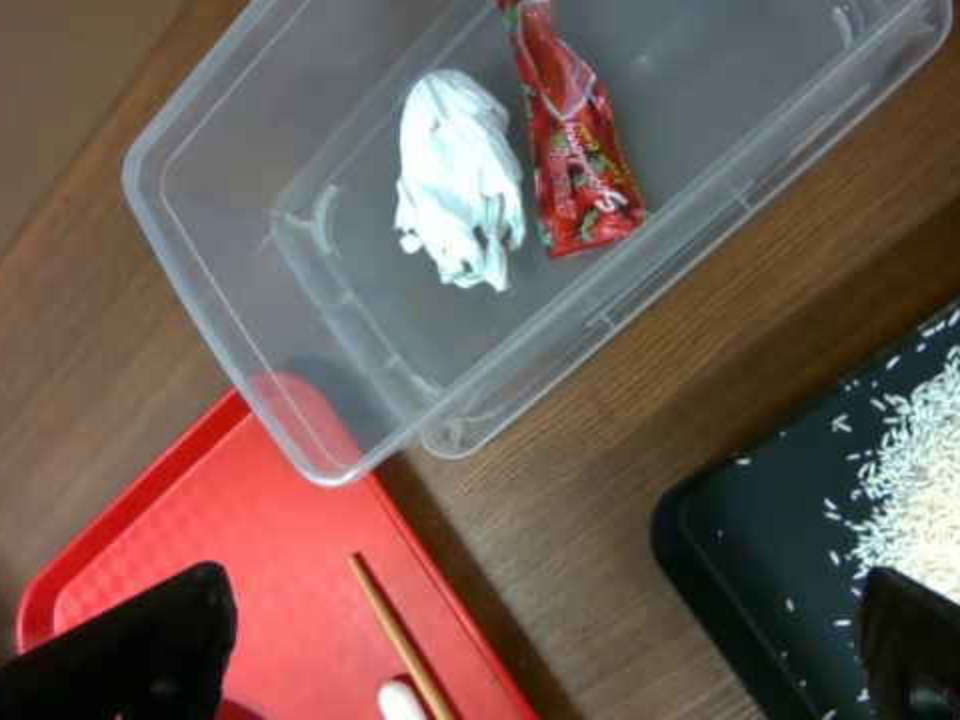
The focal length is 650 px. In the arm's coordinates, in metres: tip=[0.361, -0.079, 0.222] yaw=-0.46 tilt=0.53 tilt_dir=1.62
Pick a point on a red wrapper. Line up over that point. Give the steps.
Red wrapper: pixel (593, 209)
Where the gripper would land: (677, 442)
Error right in the image ≈ -0.037 m
Error up in the image ≈ 0.110 m
Image right, in the arm's axes = (cos(yaw), sin(yaw)) = (cos(-0.46), sin(-0.46)) = (0.896, -0.444)
Image up, in the arm's axes = (-sin(yaw), cos(yaw)) = (0.444, 0.896)
Move = error right * image right + error up * image up = -0.037 * (0.896, -0.444) + 0.110 * (0.444, 0.896) = (0.016, 0.115) m
New position = tip + move = (0.361, -0.079) + (0.016, 0.115) = (0.377, 0.036) m
Distance to move = sqrt(0.016^2 + 0.115^2) = 0.116 m
Lined up before the move (within 0.02 m)? 0.116 >= 0.02, so no
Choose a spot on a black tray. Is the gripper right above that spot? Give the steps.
Black tray: pixel (743, 533)
Where the gripper would land: (677, 442)
Error right in the image ≈ 0.031 m
Error up in the image ≈ -0.042 m
Image right, in the arm's axes = (cos(yaw), sin(yaw)) = (cos(-0.46), sin(-0.46)) = (0.896, -0.444)
Image up, in the arm's axes = (-sin(yaw), cos(yaw)) = (0.444, 0.896)
Move = error right * image right + error up * image up = 0.031 * (0.896, -0.444) + (-0.042) * (0.444, 0.896) = (0.009, -0.051) m
New position = tip + move = (0.361, -0.079) + (0.009, -0.051) = (0.370, -0.130) m
Distance to move = sqrt(0.009^2 + (-0.051)^2) = 0.052 m
Lined up (within 0.02 m)? 0.052 >= 0.02, so no
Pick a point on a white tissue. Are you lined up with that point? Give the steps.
White tissue: pixel (463, 173)
Where the gripper would land: (677, 442)
Error right in the image ≈ -0.100 m
Error up in the image ≈ 0.131 m
Image right, in the arm's axes = (cos(yaw), sin(yaw)) = (cos(-0.46), sin(-0.46)) = (0.896, -0.444)
Image up, in the arm's axes = (-sin(yaw), cos(yaw)) = (0.444, 0.896)
Move = error right * image right + error up * image up = -0.100 * (0.896, -0.444) + 0.131 * (0.444, 0.896) = (-0.031, 0.162) m
New position = tip + move = (0.361, -0.079) + (-0.031, 0.162) = (0.330, 0.083) m
Distance to move = sqrt((-0.031)^2 + 0.162^2) = 0.165 m
Lined up (within 0.02 m)? 0.165 >= 0.02, so no
